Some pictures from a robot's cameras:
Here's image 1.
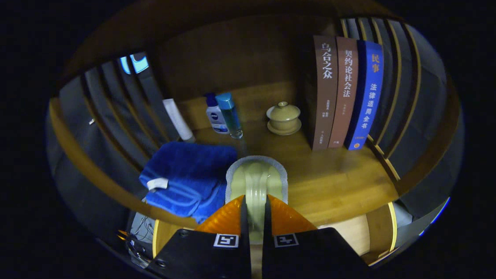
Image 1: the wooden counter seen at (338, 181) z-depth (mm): 217
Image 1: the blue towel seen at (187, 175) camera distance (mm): 232
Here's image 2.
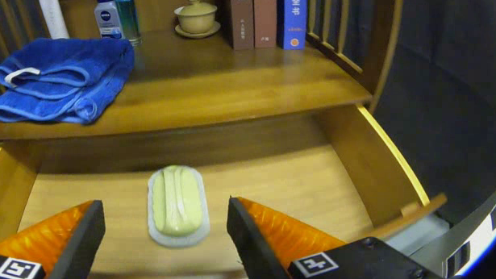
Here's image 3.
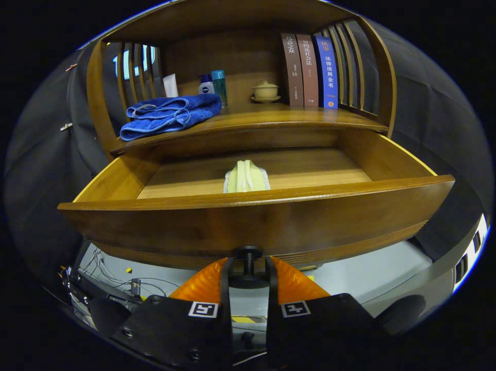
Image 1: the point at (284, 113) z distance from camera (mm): 320
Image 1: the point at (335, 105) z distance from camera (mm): 212
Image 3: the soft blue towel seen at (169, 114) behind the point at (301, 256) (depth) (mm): 115
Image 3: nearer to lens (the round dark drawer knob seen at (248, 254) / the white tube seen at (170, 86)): round dark drawer knob
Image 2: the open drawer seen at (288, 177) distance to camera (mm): 371
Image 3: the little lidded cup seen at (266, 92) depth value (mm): 396
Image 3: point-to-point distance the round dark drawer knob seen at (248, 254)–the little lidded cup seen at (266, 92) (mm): 451
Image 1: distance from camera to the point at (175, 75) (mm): 332
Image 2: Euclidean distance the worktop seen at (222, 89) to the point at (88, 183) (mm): 249
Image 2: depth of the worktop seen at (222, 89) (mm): 331
